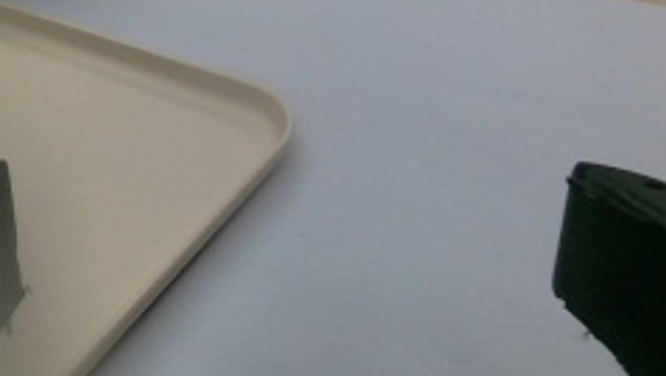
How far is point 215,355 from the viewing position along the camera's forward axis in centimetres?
18.5

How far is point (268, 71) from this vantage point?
0.311 metres

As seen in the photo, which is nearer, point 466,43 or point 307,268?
point 307,268

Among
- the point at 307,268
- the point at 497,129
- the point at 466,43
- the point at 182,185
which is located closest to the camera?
the point at 307,268

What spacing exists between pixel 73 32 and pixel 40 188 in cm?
11.8

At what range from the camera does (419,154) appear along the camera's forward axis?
26.9cm

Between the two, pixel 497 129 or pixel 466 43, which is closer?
pixel 497 129

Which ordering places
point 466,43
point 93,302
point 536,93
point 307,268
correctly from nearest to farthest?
point 93,302
point 307,268
point 536,93
point 466,43

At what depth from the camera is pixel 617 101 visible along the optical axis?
1.030 ft

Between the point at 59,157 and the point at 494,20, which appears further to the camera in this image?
the point at 494,20

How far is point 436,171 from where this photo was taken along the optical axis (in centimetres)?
26.1

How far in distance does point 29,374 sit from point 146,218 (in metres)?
0.070

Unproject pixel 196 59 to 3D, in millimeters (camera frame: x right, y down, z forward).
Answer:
(-73, -69, 316)

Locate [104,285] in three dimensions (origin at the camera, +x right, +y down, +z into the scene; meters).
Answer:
(-0.076, 0.033, 0.195)

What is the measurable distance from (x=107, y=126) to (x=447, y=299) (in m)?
0.159

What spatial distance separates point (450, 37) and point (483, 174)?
119mm

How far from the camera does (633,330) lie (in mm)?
89

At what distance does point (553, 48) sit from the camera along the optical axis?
350 mm

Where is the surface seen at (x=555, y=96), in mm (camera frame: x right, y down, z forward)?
(107, -46, 314)

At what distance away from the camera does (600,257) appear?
92 millimetres

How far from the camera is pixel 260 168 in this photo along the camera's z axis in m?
0.232

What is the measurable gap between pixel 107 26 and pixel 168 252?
0.620 ft

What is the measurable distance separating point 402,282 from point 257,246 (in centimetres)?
5.2
